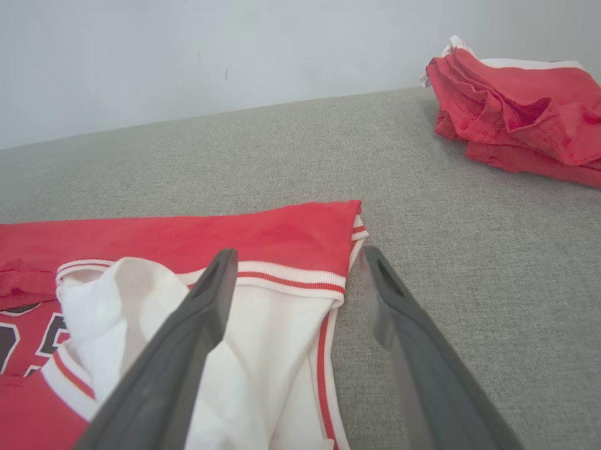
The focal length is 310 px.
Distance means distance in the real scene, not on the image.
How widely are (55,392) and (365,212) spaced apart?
0.685ft

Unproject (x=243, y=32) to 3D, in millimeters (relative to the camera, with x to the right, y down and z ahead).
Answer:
(-88, -301, 504)

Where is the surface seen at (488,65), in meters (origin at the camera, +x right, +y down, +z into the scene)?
(0.169, -0.143, 0.280)

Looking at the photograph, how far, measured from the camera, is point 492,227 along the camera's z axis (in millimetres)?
196

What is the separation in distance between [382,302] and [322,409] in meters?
0.080

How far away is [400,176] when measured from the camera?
24.5 cm

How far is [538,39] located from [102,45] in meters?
0.692

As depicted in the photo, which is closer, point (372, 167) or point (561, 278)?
point (561, 278)

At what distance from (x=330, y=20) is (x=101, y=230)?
44.5cm

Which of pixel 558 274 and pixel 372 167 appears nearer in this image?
pixel 558 274

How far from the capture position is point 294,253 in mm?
190

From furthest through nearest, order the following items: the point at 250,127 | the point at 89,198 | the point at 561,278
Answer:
the point at 250,127 > the point at 89,198 > the point at 561,278

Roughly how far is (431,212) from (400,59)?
0.400 metres

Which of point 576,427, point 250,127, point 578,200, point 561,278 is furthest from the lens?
point 250,127

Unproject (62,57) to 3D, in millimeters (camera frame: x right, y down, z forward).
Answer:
(-402, -284, 540)

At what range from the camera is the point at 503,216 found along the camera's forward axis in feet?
0.661

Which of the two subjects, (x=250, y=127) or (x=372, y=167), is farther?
(x=250, y=127)

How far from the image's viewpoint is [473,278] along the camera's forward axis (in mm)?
172

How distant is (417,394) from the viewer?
0.205 feet

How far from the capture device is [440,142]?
273mm

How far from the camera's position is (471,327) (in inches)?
6.04

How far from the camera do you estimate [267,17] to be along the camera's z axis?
48.8 centimetres

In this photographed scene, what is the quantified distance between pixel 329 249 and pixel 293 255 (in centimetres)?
2.3
